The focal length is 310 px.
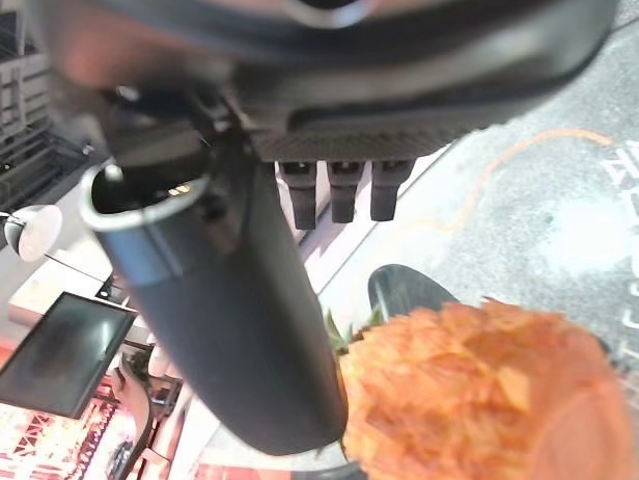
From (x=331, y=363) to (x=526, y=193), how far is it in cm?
19.3

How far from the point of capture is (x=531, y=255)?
18.3 cm

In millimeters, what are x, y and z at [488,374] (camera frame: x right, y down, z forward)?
(59, 47, 108)

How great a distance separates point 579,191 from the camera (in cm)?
18.9

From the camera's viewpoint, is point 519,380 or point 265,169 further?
point 519,380

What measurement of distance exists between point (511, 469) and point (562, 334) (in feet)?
0.168

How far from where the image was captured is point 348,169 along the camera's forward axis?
12.3 cm

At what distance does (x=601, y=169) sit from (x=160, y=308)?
0.821 feet

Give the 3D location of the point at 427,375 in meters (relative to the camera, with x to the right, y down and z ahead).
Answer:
(0.040, 0.050, 0.115)

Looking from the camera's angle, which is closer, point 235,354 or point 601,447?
point 235,354

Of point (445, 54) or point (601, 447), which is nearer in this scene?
point (445, 54)

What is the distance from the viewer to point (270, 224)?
6.3 centimetres

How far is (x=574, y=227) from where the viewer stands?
0.580 feet

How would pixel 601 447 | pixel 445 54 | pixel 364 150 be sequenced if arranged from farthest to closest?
pixel 601 447
pixel 364 150
pixel 445 54

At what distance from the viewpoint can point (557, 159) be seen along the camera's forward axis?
216 mm

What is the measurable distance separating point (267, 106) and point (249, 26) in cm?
1.3

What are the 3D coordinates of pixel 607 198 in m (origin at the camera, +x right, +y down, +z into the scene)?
(0.161, -0.023, 0.177)

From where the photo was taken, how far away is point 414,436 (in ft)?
0.354

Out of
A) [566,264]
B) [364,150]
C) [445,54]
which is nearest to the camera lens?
[445,54]

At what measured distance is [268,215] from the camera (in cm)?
6.3

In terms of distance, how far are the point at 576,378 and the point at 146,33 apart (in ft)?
0.480

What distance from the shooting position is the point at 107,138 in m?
0.051
